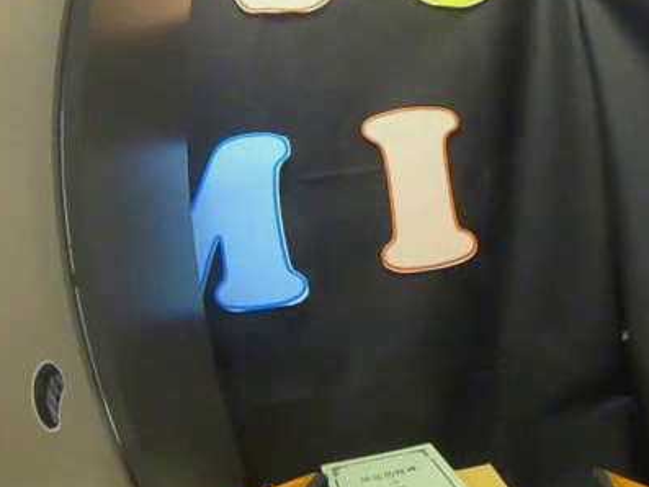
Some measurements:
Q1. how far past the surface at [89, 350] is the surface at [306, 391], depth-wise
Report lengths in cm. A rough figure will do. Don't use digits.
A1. Forty-five centimetres

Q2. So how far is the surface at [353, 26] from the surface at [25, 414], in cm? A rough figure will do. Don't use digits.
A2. Seventy-eight centimetres

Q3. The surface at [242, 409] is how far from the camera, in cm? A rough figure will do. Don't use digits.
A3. Seventy-six centimetres

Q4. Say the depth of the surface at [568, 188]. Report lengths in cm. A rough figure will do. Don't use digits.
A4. Seventy-seven centimetres

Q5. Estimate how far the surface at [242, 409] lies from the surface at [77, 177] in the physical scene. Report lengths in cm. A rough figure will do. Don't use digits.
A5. Fifty-five centimetres

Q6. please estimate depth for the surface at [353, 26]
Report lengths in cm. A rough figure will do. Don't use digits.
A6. Eighty-one centimetres

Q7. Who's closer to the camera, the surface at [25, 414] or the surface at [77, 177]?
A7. The surface at [25, 414]

